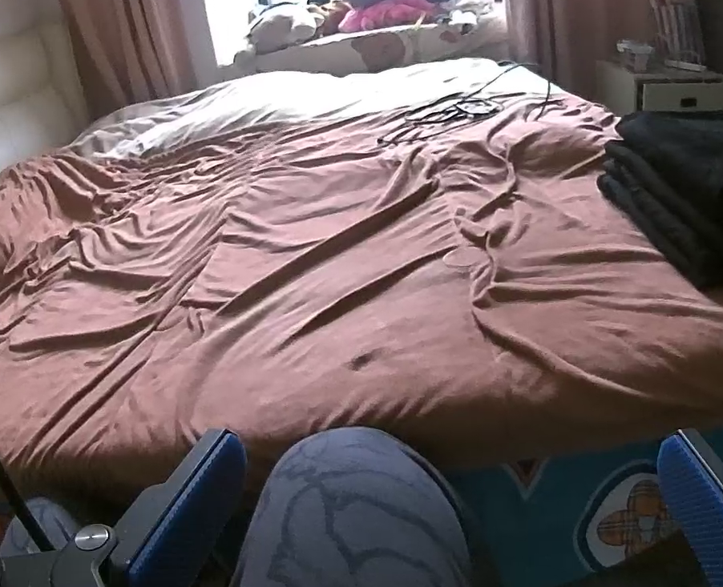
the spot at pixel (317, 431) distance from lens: 0.364 m
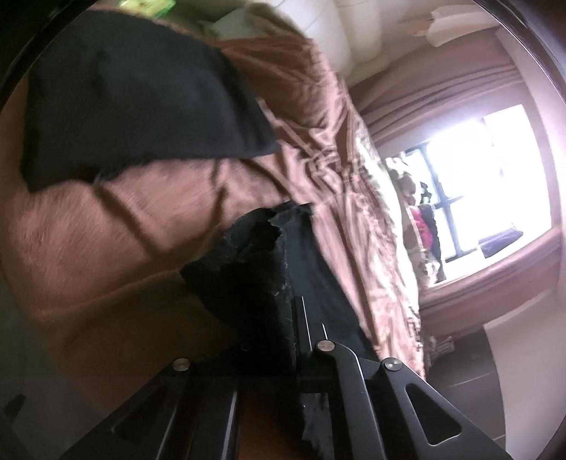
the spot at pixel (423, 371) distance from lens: 0.776 m
